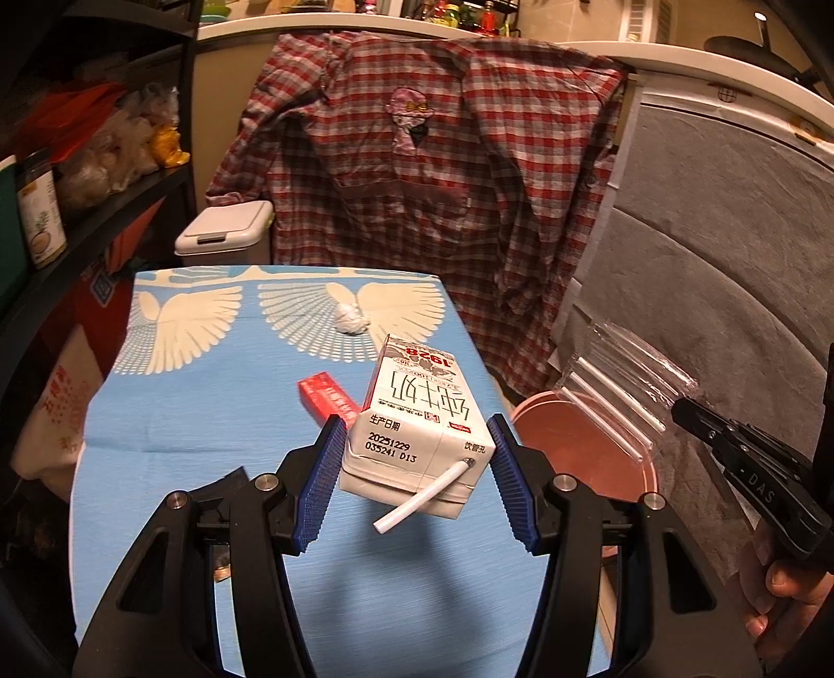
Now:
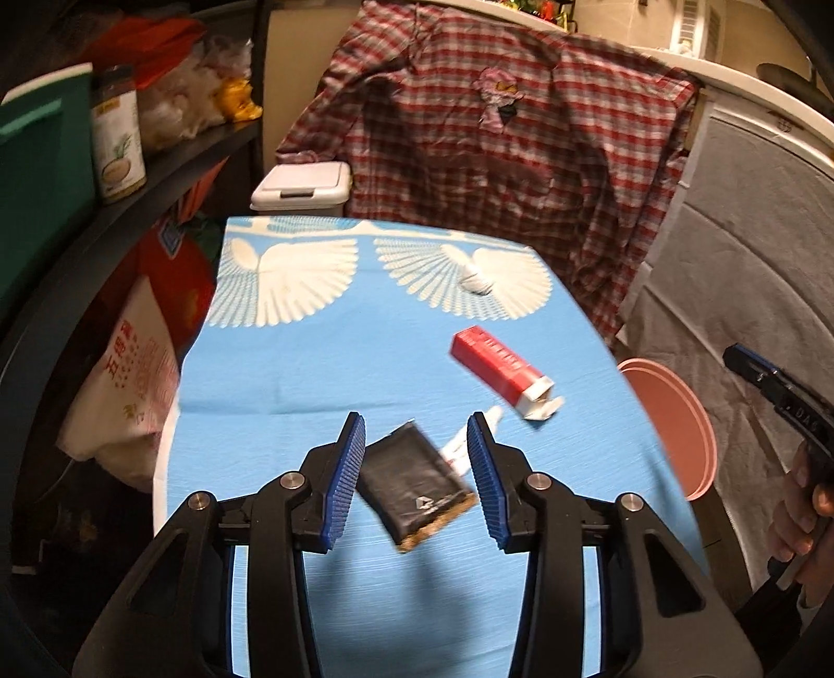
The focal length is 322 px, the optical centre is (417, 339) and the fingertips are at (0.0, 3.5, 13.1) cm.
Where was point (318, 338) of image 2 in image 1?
[189, 385]
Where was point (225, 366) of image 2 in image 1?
[117, 408]
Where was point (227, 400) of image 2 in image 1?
[114, 437]
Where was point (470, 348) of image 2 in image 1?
[308, 396]
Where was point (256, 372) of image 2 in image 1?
[137, 414]
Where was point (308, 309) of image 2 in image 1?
[187, 357]
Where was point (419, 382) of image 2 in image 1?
[263, 428]
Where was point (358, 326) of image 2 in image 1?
[224, 373]
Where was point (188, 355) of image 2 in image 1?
[94, 399]
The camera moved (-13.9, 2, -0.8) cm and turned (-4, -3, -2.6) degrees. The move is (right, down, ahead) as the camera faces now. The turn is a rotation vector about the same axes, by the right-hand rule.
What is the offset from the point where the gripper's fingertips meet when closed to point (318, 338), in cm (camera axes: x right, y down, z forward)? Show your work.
Match in image 1: (189, 385)
Lens distortion: too large to triangulate
Depth by eye ≈ 30.6 cm
Right of the camera ≈ -9.8 cm
Down from the camera ≈ -0.1 cm
Offset = (right, down, depth) - fingertips = (-9.8, -0.1, 30.6) - (0.0, 3.5, 13.1) = (-9.8, -3.6, 17.5) cm
Is that point where the fingertips would close? no
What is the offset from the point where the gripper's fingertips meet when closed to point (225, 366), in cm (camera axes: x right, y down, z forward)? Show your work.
Match in image 1: (117, 408)
Lens distortion: too large to triangulate
Depth by eye ≈ 25.0 cm
Right of the camera ≈ -17.2 cm
Down from the camera ≈ 2.4 cm
Offset = (right, down, depth) - fingertips = (-17.2, 2.4, 25.0) - (0.0, 3.5, 13.1) = (-17.2, -1.1, 11.9) cm
Is that point where the fingertips would close? no
